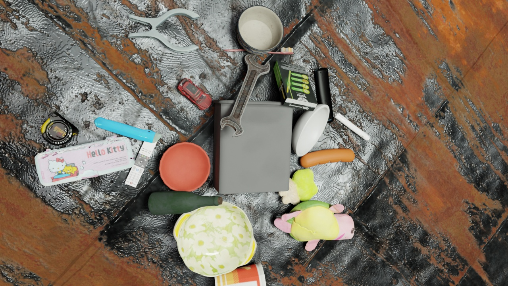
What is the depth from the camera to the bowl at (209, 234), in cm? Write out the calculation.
Edges: (178, 251), (252, 228)
Physical size parallel to the image plane ~ 19.6 cm
Size in pixels = sqrt((252 - 178)**2 + (251 - 228)**2) = 77 px
Focal length ~ 360 px
Depth = focal length * physical size / size in pixels = 360 * 19.6 / 77 = 91.6 cm
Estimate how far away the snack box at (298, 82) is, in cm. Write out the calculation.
Edges: (276, 61), (312, 110)
Physical size parallel to the image plane ~ 15.1 cm
Size in pixels = sqrt((312 - 276)**2 + (110 - 61)**2) = 61 px
Depth = focal length * physical size / size in pixels = 360 * 15.1 / 61 = 89.1 cm
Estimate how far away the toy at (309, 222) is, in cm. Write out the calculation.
Edges: (276, 227), (344, 207)
Physical size parallel to the image plane ~ 19.1 cm
Size in pixels = sqrt((344 - 276)**2 + (227 - 207)**2) = 71 px
Depth = focal length * physical size / size in pixels = 360 * 19.1 / 71 = 96.8 cm
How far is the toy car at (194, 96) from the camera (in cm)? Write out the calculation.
Edges: (180, 81), (210, 106)
Physical size parallel to the image plane ~ 9.4 cm
Size in pixels = sqrt((210 - 180)**2 + (106 - 81)**2) = 39 px
Depth = focal length * physical size / size in pixels = 360 * 9.4 / 39 = 86.8 cm
